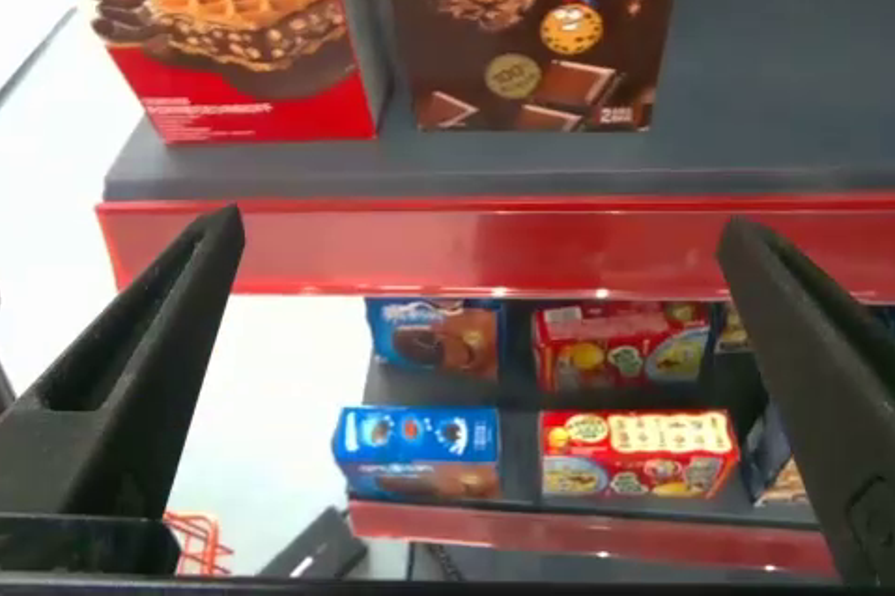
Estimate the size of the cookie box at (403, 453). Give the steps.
True span ≈ 13.1 cm
Edge pixels: (333, 453), (497, 453)
Span in pixels = 497 - 333 = 164 px
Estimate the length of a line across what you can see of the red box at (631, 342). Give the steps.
True span ≈ 14.3 cm
Edge pixels: (535, 348), (707, 338)
Span in pixels = √((707 - 535)² + (348 - 338)²) = 172 px
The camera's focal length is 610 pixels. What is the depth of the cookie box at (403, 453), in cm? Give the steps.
Distance = focal length × true span / span in pixels = 610 × 13.1 / 164 = 48.7 cm
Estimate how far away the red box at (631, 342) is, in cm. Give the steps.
Distance = focal length × true span / span in pixels = 610 × 14.3 / 172 = 50.7 cm
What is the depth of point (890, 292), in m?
0.213
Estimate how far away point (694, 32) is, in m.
0.258
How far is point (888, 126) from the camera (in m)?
0.212
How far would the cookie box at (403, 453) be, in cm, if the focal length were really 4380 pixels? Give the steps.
Distance = focal length × true span / span in pixels = 4380 × 13.1 / 164 = 349.9 cm
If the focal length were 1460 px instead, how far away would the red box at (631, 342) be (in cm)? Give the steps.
Distance = focal length × true span / span in pixels = 1460 × 14.3 / 172 = 121.4 cm
